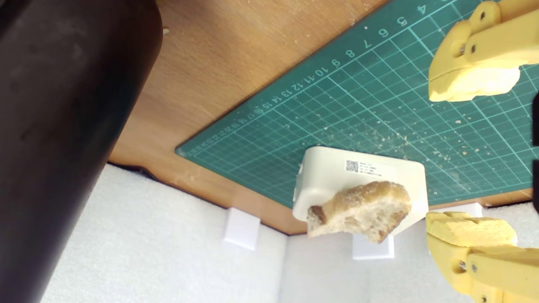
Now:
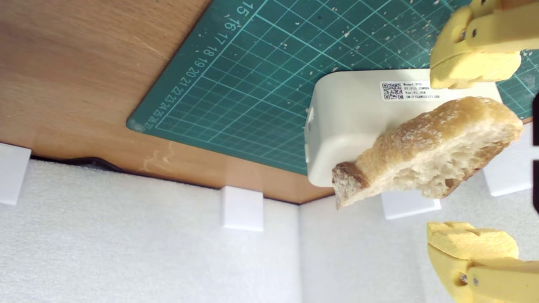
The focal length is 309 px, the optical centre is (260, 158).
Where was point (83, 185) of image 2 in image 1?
[129, 186]
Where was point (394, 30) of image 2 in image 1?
[354, 131]
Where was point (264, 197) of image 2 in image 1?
[261, 222]
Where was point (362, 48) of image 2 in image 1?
[335, 136]
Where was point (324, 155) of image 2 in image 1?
[303, 199]
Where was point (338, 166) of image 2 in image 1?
[311, 208]
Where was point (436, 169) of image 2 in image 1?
[370, 221]
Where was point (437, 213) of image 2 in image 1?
[390, 261]
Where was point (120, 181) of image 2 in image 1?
[155, 188]
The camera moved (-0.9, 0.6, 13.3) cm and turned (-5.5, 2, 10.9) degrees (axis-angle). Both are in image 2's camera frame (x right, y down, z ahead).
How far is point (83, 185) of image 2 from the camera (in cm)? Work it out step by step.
Same point in image 1: (129, 186)
Lens distortion: small
Corrected for the turn = (129, 186) rotated by (5.5, -2, -10.9) degrees = (122, 182)
Shift in x = 122 - 83 = 39 px
Pixels from centre = 122 - 260 = -138 px
Depth = (focal length * move right - pixels from centre * move ahead) / shift = (309 * (-0.9) - (-138) * 13.3) / 39 = (-278.1 - (-1835.4)) / 39 = 1557.3 / 39 = 39.9 cm
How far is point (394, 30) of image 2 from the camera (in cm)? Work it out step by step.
Same point in image 1: (354, 131)
Lens distortion: small
Corrected for the turn = (354, 131) rotated by (5.5, -2, -10.9) degrees = (334, 85)
Shift in x = 334 - 394 = -60 px
Pixels from centre = 334 - 260 = 74 px
Depth = (focal length * move right - pixels from centre * move ahead) / shift = (309 * (-0.9) - 74 * 13.3) / (-60) = (-278.1 - 984.2) / (-60) = -1262.3 / (-60) = 21.0 cm
